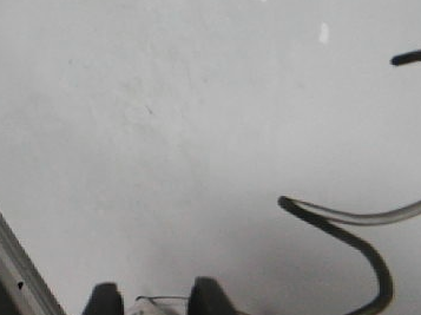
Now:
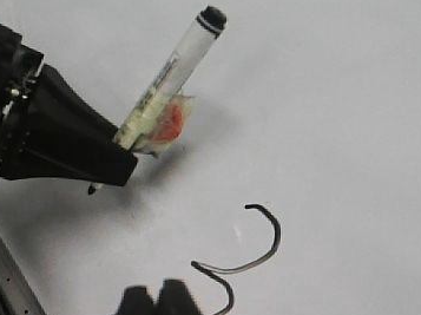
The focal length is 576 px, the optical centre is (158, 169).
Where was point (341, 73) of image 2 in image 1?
out of view
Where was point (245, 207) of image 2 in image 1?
[394, 61]
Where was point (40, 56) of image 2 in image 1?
moved
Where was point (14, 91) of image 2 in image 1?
moved
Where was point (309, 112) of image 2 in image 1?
out of view
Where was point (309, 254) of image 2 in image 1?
out of view
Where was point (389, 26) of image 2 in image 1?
out of view
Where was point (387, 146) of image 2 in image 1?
out of view
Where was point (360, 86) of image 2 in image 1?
out of view
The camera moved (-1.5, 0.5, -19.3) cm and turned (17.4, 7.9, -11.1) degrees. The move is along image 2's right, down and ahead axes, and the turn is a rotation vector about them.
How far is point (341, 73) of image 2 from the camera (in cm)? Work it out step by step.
Match in image 1: out of view, so can't triangulate
Depth ≈ 32.8 cm
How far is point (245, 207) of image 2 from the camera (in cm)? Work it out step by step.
Match in image 1: (394, 61)
Lens distortion: small
Without the rotation = (394, 61) rotated by (-17.4, -7.9, 11.1) degrees = (305, 275)
Shift in y = 275 − 207 = 68 px
Pixels from centre = 275 − 169 = 106 px
Depth = (focal length × move down − pixels from centre × move ahead) / shift = (576 × 0.5 − 106 × (-19.3)) / 68 = (288 − (-2045.8)) / 68 = 2333.8 / 68 = 34.3 cm
